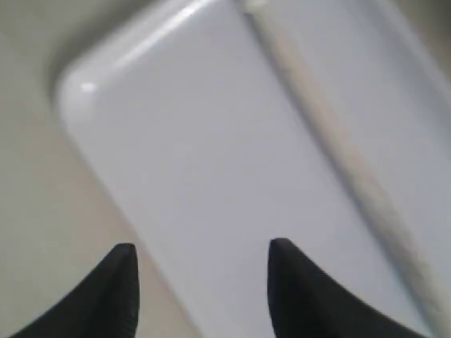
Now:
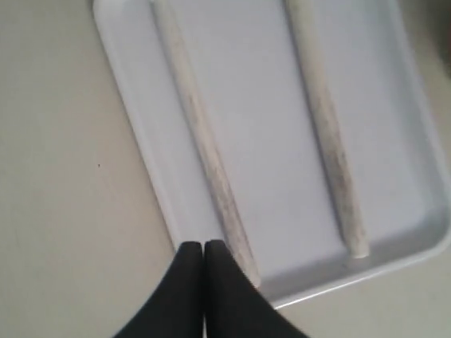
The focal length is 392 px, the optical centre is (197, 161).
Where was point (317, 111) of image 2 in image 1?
[357, 179]
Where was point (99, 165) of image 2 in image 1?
hidden
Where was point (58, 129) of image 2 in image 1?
[59, 255]
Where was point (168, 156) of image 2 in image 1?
[187, 264]
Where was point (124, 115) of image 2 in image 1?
[128, 226]
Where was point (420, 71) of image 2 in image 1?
out of view
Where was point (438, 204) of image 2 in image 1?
out of view
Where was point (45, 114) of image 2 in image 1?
[42, 241]
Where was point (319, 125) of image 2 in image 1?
[364, 196]
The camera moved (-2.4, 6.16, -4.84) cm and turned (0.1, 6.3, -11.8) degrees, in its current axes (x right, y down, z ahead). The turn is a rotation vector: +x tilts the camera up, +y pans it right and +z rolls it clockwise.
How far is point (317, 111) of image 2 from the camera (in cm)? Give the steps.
Same point in image 1: (357, 179)
Lens distortion: small
Corrected for the turn = (357, 179) rotated by (-0.1, -6.3, 11.8) degrees = (302, 206)
Disparity in y = 206 - 111 = 95 px
Pixels from centre = 206 - 161 = 45 px
Depth = (focal length * move down - pixels from centre * move ahead) / disparity = (392 * 6.16 - 45 * (-4.84)) / 95 = (2414.72 - (-217.8)) / 95 = 2632.52 / 95 = 27.7 cm
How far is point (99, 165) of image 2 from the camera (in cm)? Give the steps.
Same point in image 1: hidden, so can't triangulate
Depth ≈ 29.0 cm
